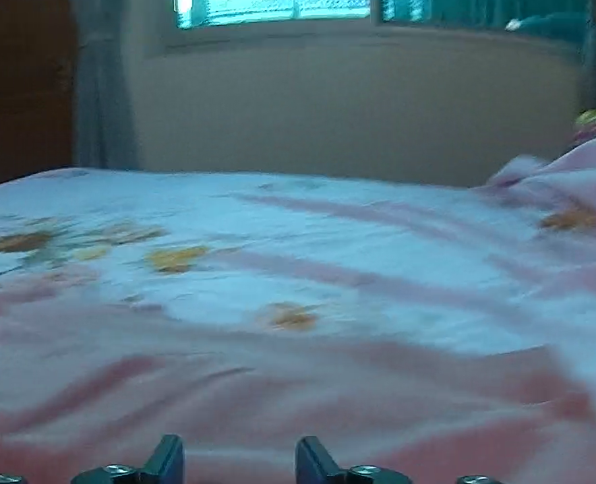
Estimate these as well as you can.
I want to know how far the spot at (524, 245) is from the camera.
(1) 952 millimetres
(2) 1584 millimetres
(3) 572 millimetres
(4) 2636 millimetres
3
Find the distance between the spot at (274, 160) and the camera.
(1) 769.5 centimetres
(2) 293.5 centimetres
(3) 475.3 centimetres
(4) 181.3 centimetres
4
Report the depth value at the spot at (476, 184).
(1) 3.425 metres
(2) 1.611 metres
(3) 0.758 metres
2
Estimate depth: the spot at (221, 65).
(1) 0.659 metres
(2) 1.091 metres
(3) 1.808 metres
3
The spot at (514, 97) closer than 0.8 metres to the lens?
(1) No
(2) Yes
1
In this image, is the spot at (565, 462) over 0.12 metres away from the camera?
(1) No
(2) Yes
2
